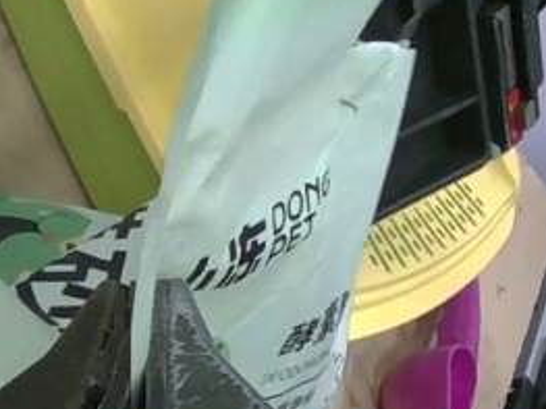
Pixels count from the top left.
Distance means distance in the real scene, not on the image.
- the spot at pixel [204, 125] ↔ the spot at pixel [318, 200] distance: 1.5 inches
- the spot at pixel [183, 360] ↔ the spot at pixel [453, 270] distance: 14.9 inches
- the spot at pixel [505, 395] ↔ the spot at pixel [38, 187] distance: 14.5 inches
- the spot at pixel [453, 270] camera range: 18.5 inches
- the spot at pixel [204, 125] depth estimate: 5.6 inches
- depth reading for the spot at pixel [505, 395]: 24.7 inches
